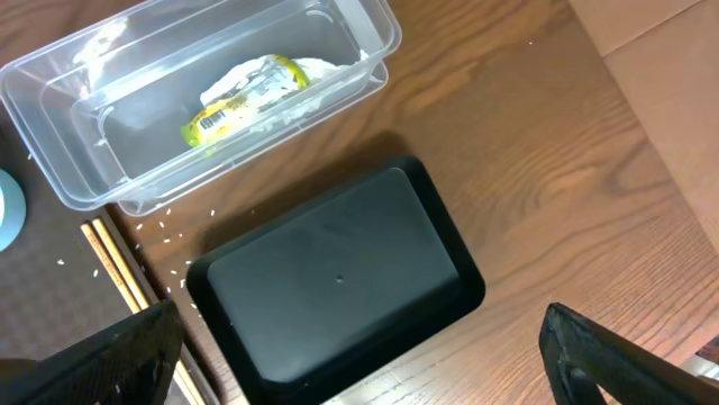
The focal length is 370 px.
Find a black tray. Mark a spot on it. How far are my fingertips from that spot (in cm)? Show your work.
Where the fingertips would meet: at (355, 334), depth ≈ 9.5 cm
Black tray: at (333, 287), depth ≈ 40.5 cm
Forward = object depth − fingertip depth = 40.5 − 9.5 = 31.0 cm
Right of the fingertips ≈ -2.5 cm
Down from the fingertips ≈ 6.1 cm
Straight-line distance = √(forward² + right² + down²) = √(31.0² + (-2.5)² + 6.1²) = 31.7 cm
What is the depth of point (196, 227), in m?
0.392
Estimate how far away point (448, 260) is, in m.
0.424
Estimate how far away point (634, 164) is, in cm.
47.0
